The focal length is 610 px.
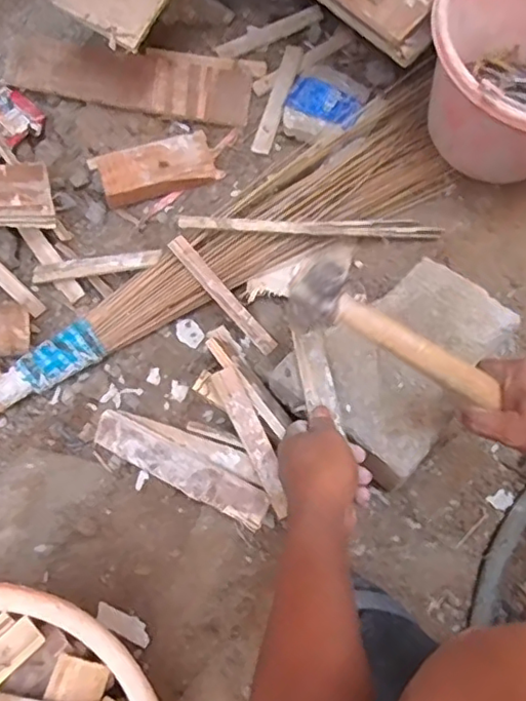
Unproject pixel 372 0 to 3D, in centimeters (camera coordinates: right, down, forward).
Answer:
(12.3, -39.3, 69.3)

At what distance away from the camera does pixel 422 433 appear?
576 mm

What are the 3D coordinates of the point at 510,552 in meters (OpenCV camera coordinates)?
(0.269, 0.220, 0.664)

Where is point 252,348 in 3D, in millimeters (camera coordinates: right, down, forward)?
(-12, -2, 699)

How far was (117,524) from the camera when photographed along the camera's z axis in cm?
63.1

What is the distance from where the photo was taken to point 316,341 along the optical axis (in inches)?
24.13

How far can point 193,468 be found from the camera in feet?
2.048

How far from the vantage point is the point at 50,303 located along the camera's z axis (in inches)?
29.00

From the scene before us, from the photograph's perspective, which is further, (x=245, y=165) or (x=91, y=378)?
(x=245, y=165)

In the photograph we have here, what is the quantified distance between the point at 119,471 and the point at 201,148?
1.348 ft

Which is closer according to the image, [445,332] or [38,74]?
[445,332]

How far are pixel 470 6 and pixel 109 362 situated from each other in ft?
1.917

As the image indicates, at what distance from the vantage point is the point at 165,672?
59.4 centimetres

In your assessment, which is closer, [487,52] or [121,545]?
[121,545]

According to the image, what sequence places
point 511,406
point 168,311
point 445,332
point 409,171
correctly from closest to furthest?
point 511,406, point 445,332, point 168,311, point 409,171

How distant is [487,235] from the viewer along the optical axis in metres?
0.767

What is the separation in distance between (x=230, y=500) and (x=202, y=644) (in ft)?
0.468

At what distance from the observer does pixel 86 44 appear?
2.647 feet

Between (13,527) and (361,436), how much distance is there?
1.160ft

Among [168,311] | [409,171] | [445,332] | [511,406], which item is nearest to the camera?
[511,406]

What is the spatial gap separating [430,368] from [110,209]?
18.58 inches

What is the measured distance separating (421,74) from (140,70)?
0.378m

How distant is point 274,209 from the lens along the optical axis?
2.416 ft
